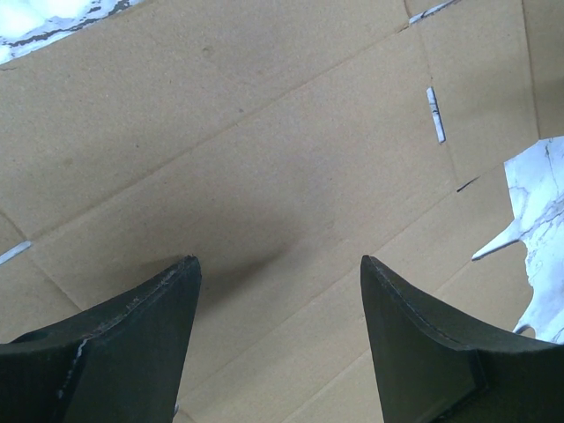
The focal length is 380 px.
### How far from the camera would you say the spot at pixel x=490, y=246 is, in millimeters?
~235 mm

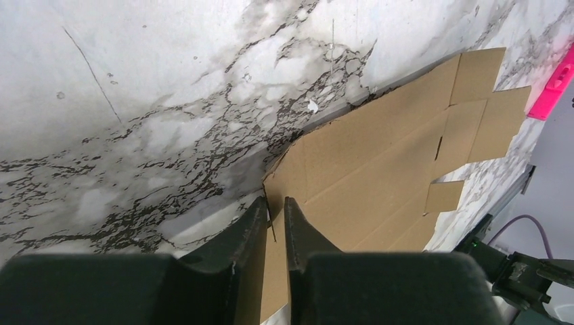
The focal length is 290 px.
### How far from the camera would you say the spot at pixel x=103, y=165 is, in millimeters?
~107 mm

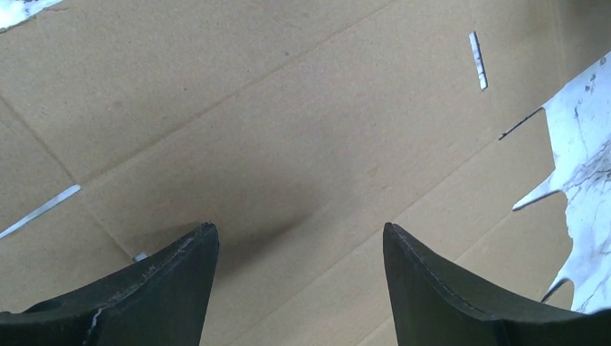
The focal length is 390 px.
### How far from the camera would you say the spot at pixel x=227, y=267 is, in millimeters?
~162 mm

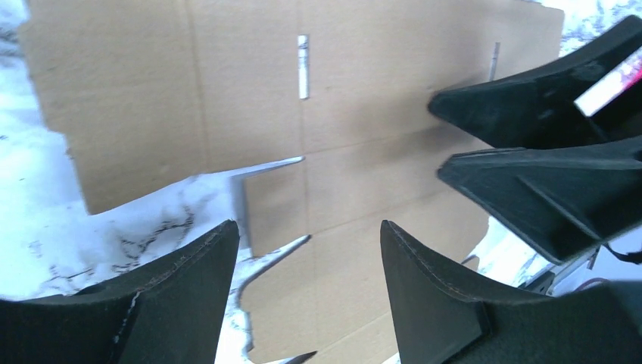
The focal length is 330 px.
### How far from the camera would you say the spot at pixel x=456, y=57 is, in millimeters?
~228 mm

